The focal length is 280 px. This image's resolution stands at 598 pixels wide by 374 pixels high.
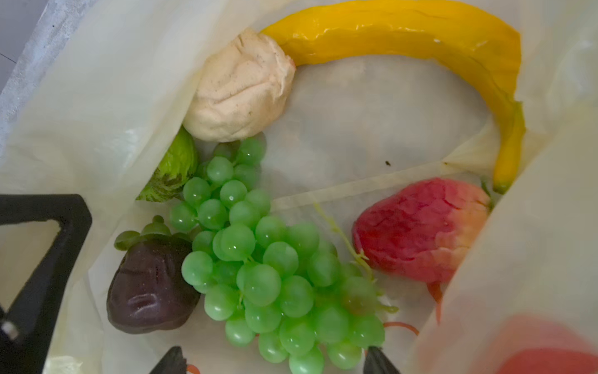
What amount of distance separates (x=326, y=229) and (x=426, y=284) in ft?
0.22

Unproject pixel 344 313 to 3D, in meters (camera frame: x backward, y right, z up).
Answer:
(-0.138, 0.021, -0.058)

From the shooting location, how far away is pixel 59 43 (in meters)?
0.29

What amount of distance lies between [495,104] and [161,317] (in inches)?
8.81

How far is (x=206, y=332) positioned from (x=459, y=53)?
23.2 cm

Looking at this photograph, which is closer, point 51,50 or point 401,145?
point 401,145

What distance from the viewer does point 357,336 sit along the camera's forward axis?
0.14m

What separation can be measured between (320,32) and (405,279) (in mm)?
154

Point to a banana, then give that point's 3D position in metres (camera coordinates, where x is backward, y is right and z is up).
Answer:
(405, 33), at (-0.177, 0.062, 0.084)

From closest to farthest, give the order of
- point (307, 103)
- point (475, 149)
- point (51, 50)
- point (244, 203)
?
point (244, 203) → point (475, 149) → point (307, 103) → point (51, 50)

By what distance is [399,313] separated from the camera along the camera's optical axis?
6.81 inches

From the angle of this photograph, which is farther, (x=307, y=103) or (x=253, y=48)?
(x=307, y=103)

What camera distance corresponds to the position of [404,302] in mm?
173

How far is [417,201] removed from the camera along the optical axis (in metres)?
0.15

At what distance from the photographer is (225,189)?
174mm

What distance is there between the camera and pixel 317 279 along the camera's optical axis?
0.14 metres

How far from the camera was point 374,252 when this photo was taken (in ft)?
0.52

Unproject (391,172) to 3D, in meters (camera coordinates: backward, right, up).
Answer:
(-0.196, 0.061, 0.008)
